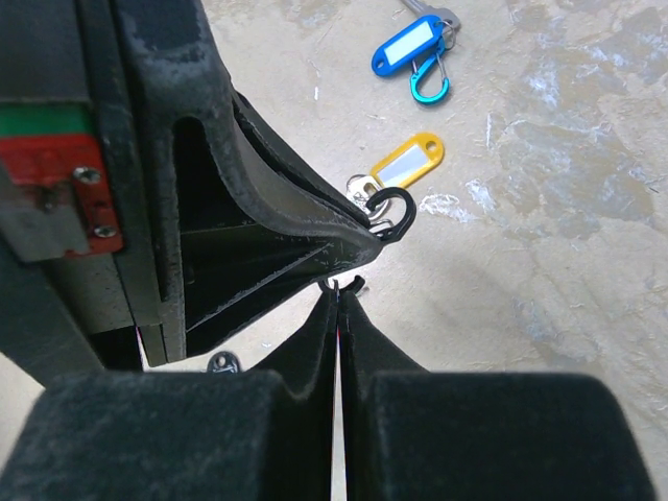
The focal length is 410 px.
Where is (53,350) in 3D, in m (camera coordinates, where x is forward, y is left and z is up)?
(0.065, 0.046, -0.015)

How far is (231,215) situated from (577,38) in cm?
24.4

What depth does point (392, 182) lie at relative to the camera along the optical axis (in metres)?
0.24

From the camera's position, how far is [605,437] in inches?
1.20

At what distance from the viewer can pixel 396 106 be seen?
255 mm

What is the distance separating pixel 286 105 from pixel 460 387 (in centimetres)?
27.4

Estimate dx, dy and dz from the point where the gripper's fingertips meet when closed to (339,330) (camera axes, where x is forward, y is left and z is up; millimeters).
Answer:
(-45, -1, -3)

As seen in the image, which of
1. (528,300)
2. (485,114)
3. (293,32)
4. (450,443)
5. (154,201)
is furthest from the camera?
(293,32)

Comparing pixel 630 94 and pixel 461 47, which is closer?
pixel 630 94

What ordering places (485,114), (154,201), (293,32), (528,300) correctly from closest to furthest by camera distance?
(154,201) → (528,300) → (485,114) → (293,32)

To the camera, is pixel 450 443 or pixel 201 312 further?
pixel 201 312

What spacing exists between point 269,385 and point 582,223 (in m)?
0.22

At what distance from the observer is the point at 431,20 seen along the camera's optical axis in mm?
243

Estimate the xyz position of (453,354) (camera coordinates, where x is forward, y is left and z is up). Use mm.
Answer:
(221, -61, -53)

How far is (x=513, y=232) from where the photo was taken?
22.2 centimetres

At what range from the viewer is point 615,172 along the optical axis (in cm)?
21.2

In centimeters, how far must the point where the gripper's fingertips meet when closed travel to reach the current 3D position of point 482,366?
10.9

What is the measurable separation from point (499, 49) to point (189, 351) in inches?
9.39

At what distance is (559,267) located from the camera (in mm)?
212

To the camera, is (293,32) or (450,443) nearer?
(450,443)

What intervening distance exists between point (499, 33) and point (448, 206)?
11.0 cm

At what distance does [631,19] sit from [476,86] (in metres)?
0.09

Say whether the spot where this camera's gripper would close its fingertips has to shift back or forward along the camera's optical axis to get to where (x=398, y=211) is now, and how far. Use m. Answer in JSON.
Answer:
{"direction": "forward", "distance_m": 0.094}

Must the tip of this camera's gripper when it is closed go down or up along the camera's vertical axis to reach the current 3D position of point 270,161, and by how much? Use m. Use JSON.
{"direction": "up", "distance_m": 0.040}

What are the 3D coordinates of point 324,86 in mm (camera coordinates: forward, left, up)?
(272, 11, 113)

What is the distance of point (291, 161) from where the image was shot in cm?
11.4

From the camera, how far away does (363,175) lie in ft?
0.83
